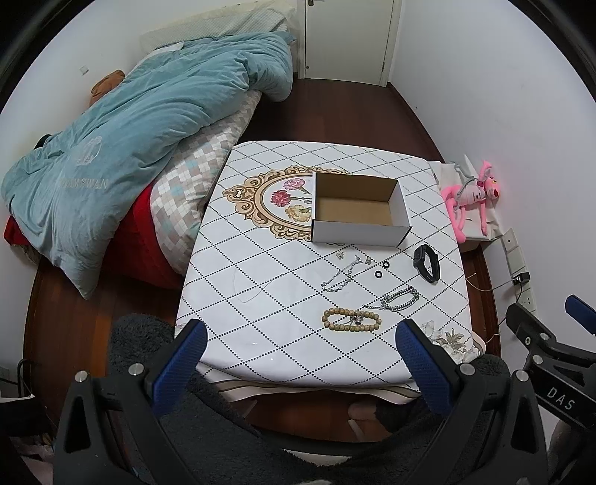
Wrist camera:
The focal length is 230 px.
Q1. Would you say the spot at (243, 100) or the spot at (313, 168) is farther from the camera?
A1. the spot at (243, 100)

Q2. Looking at this photo, what's the depth of the spot at (327, 218)? Measure in cm.
A2. 45.6 cm

Q3. How far off is the spot at (428, 135) from whoever took this picture? Measure in cm.
A3. 126.5 cm

Q4. Give me the depth of the spot at (150, 122). Measure in cm.
A4. 38.8 cm

Q5. Need to know if the spot at (432, 228) is further from the camera than the spot at (370, 287). Reply YES or NO.
A5. YES

Q6. Compute the norm of the vector from the spot at (327, 218) to the spot at (150, 122). Measure in cm.
A6. 48.0 cm

